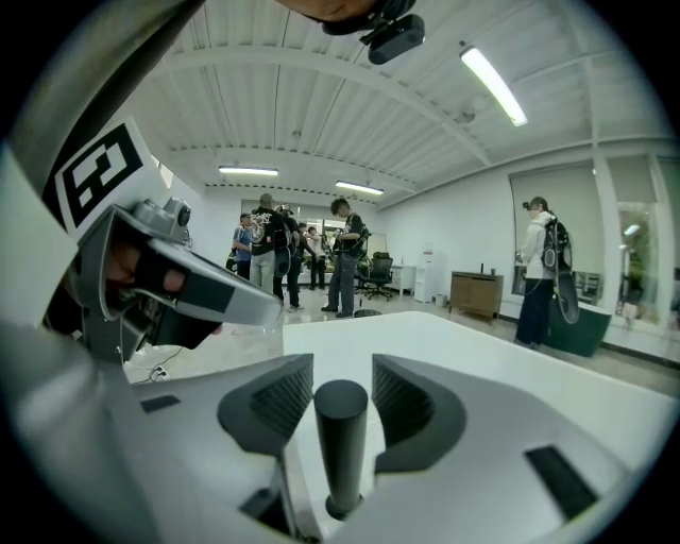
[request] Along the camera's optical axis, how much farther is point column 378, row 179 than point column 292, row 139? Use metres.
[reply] 1.04 metres
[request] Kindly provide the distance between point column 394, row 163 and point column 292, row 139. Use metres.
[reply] 2.02 metres
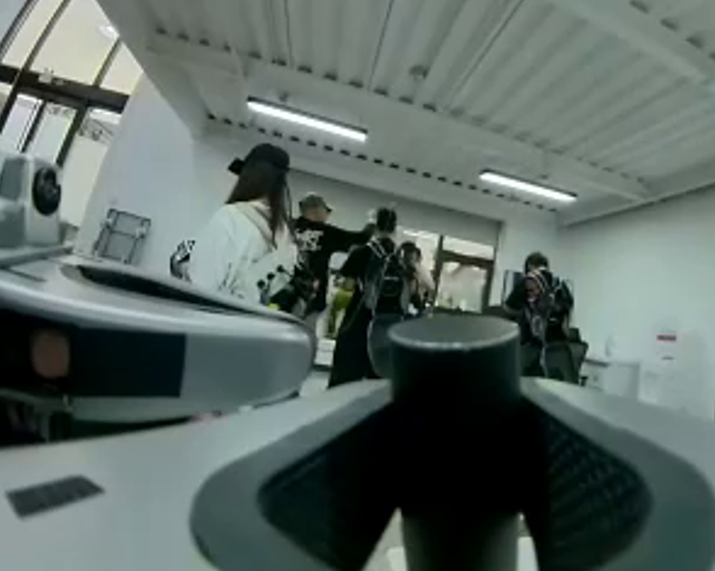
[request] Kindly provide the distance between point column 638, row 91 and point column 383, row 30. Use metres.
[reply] 1.99 metres
